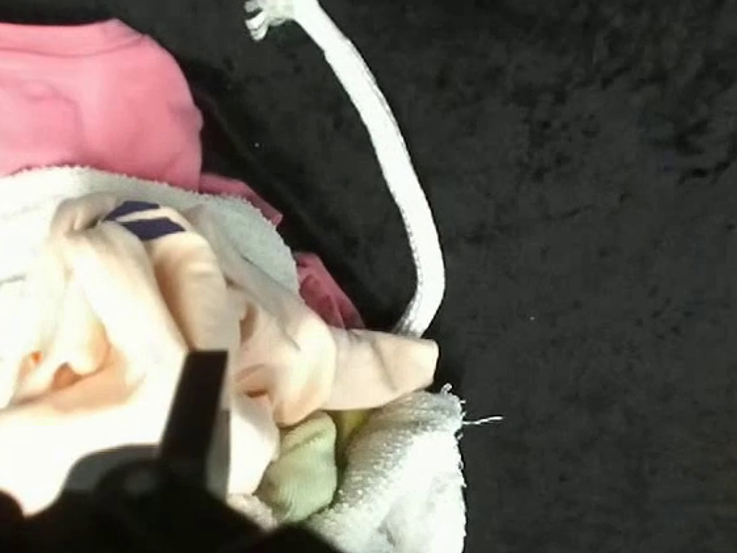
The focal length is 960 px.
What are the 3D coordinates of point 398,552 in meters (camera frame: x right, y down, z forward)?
(0.014, 0.134, 0.472)

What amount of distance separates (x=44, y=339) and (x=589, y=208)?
266 millimetres

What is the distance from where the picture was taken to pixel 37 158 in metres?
0.39

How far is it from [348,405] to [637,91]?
0.646ft

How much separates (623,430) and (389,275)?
176 millimetres

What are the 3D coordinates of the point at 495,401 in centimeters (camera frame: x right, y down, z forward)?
(7.0, 6.9, 54.4)

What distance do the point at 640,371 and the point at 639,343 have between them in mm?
19

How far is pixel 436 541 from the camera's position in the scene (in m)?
0.51

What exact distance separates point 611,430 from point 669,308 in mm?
87

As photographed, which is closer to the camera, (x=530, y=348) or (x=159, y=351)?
(x=159, y=351)

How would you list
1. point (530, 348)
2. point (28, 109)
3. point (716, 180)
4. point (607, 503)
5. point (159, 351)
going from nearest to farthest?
point (159, 351) → point (28, 109) → point (716, 180) → point (530, 348) → point (607, 503)

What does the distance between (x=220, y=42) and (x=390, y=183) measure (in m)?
0.10

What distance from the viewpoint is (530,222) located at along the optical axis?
481 mm

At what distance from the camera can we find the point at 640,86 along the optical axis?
1.457 ft

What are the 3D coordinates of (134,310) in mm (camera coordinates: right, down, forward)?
(-84, 12, 341)

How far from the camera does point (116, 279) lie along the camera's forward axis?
34.1 cm

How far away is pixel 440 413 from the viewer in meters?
0.51

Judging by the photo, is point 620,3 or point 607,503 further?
point 607,503

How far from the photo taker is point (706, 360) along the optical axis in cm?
53.8

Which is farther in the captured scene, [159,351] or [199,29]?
[199,29]

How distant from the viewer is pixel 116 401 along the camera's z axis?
34.4 centimetres

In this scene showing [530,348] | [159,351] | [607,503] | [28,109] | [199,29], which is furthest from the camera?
[607,503]

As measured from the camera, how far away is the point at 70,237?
34.8 cm
